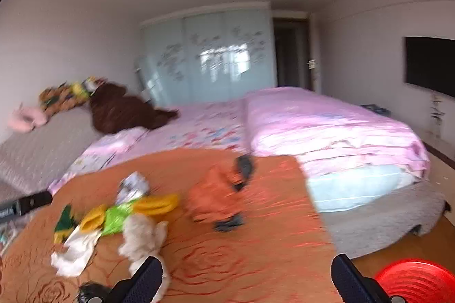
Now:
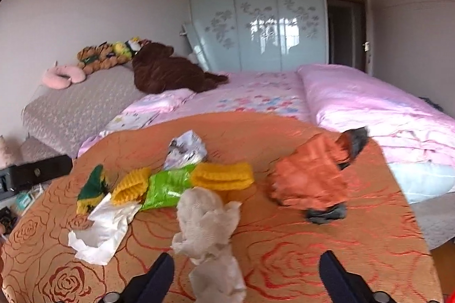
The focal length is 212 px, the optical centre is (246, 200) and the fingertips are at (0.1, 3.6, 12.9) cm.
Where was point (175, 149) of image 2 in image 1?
[123, 188]
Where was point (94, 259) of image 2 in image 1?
[70, 273]
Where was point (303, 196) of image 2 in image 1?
[207, 212]
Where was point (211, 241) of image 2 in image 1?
[145, 250]
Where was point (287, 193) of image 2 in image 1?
[197, 211]
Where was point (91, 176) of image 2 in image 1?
[62, 214]
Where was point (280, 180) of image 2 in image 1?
[192, 202]
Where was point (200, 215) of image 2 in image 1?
[136, 233]
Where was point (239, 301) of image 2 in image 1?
[165, 287]
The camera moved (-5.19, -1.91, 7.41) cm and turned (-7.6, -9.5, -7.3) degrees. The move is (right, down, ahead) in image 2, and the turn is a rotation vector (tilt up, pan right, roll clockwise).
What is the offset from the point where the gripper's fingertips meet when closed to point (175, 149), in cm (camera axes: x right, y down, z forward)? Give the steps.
In image 1: (123, 188)
Lens distortion: too large to triangulate
Estimated depth ≈ 25.9 cm
Right of the camera ≈ -9.3 cm
Down from the camera ≈ -6.6 cm
From the fingertips = (right, down, depth) − fingertips = (-9.3, -6.6, 25.9) − (0.1, 3.6, 12.9) = (-9.4, -10.2, 13.0) cm
Between the fingers? no
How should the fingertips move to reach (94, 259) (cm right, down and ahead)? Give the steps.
In image 1: (70, 273)
Lens distortion: too large to triangulate
Estimated depth ≈ 15.6 cm
Right of the camera ≈ -14.5 cm
Down from the camera ≈ 5.6 cm
From the fingertips = (right, down, depth) − fingertips = (-14.5, 5.6, 15.6) − (0.1, 3.6, 12.9) = (-14.6, 2.0, 2.7) cm
Between the fingers? no
